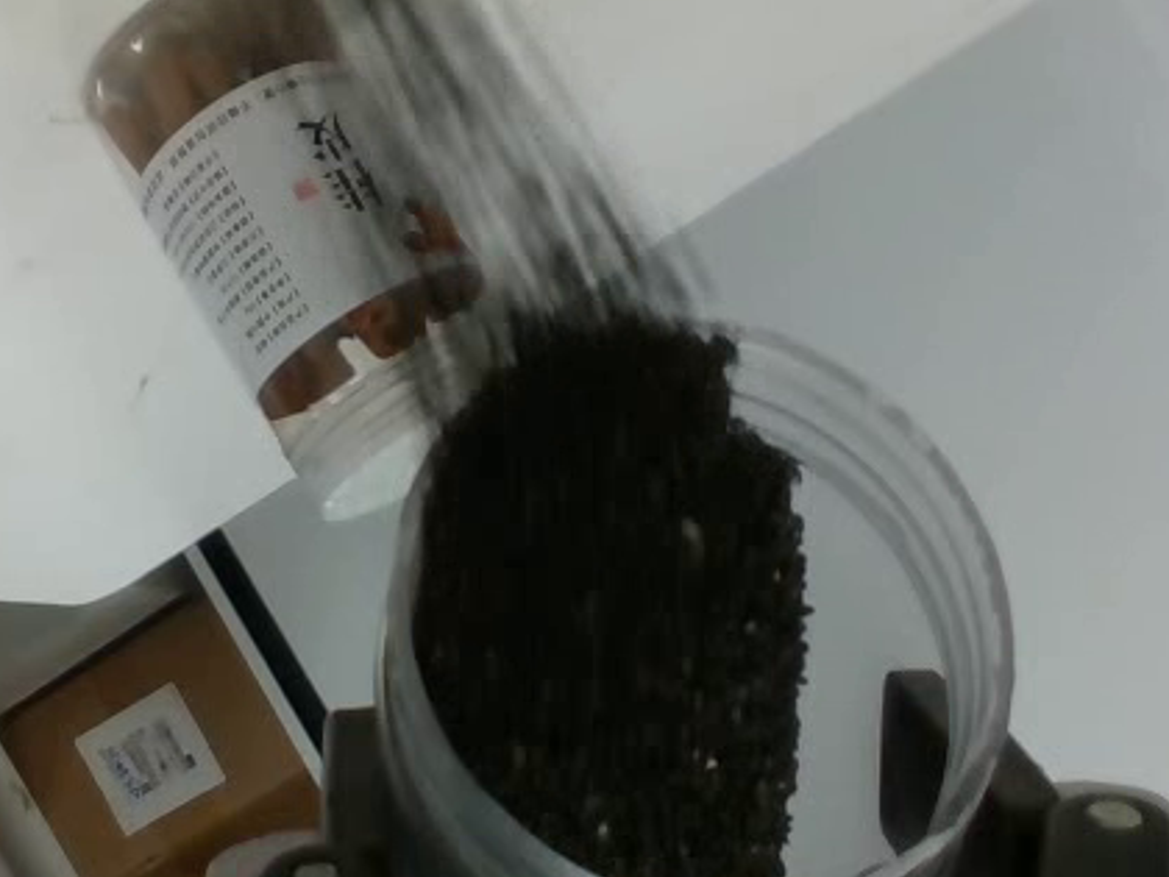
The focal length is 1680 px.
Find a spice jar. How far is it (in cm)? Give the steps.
Position in the image: (318, 254)
Edge pixels: (195, 296), (414, 164)
Apparent span = √((414 - 195)² + (296 - 164)²) = 256 px
True span ≈ 5.9 cm
Distance = focal length · true span / apparent span = 1680 · 5.9 / 256 = 38.7 cm
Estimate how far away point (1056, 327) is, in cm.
93.5
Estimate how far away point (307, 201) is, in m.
0.376
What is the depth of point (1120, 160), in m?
0.925
